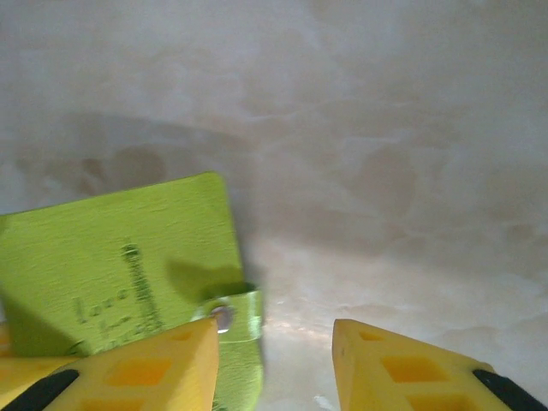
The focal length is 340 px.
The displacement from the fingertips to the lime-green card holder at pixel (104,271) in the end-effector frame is 56 mm left, 6 mm up and 22 mm forward.
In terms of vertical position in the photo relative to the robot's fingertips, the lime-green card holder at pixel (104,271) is further up.
